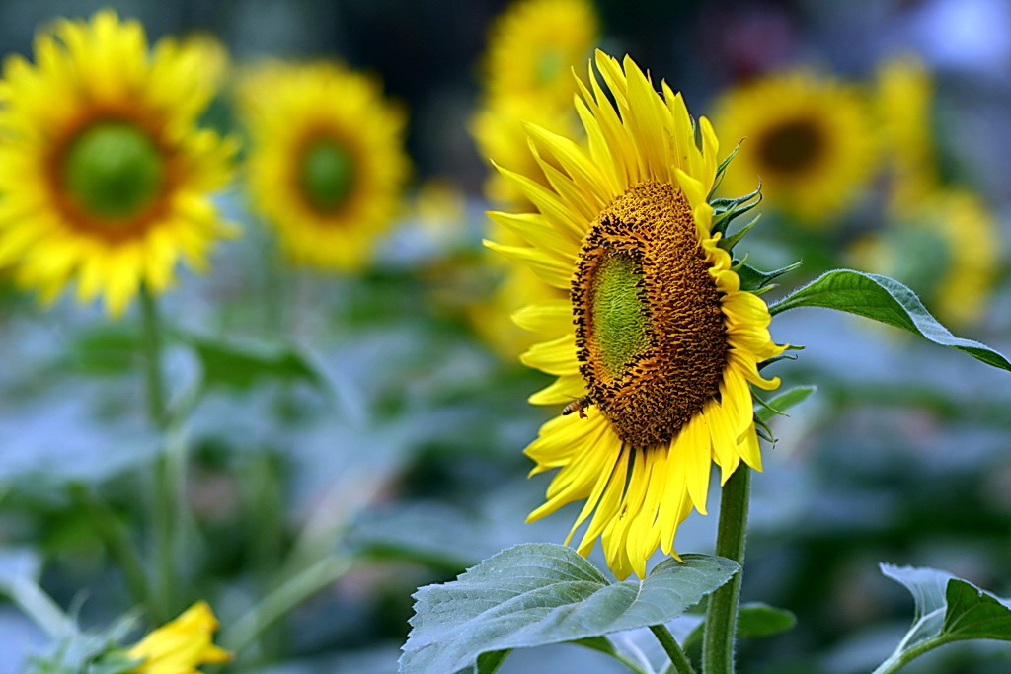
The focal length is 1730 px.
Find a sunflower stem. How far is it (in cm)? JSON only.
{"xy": [162, 464], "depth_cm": 110.1}
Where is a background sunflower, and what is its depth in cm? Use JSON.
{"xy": [323, 159], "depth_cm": 154.1}
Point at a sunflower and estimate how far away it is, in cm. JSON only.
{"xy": [637, 319], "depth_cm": 77.1}
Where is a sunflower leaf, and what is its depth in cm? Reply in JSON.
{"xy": [250, 364], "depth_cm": 111.8}
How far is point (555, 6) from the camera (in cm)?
159.3
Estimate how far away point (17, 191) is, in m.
1.169
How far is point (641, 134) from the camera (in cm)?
76.4
